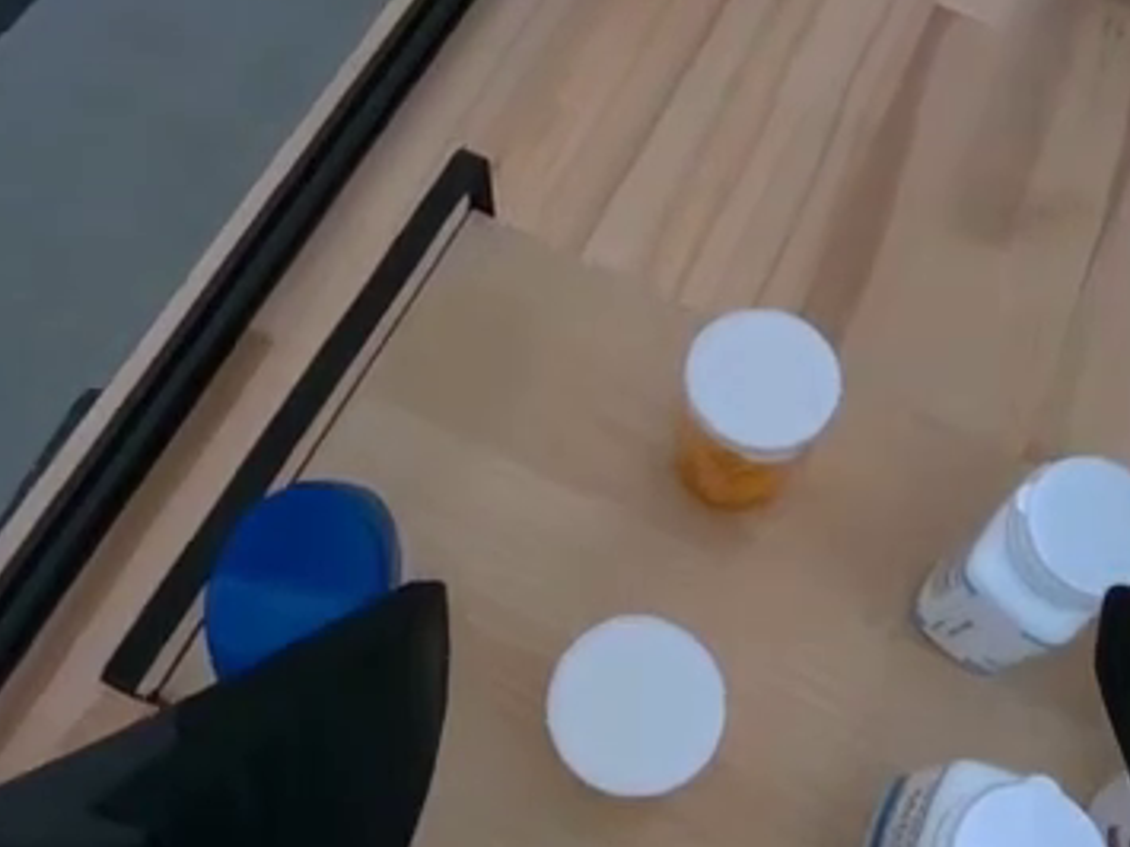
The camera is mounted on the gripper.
(1) Estimate how far from the lens the cap seen at 635,695 is.
a) 13.5 centimeters
b) 26.0 centimeters
Solution: b)
(2) What is the depth value of the white medicine bottle seen at 1071,542?
a) 27.9 centimeters
b) 14.6 centimeters
Solution: a)
(3) How much is the width of the cap seen at 635,695?
a) 3.1 centimeters
b) 4.4 centimeters
c) 2.1 centimeters
d) 6.3 centimeters
Solution: b)
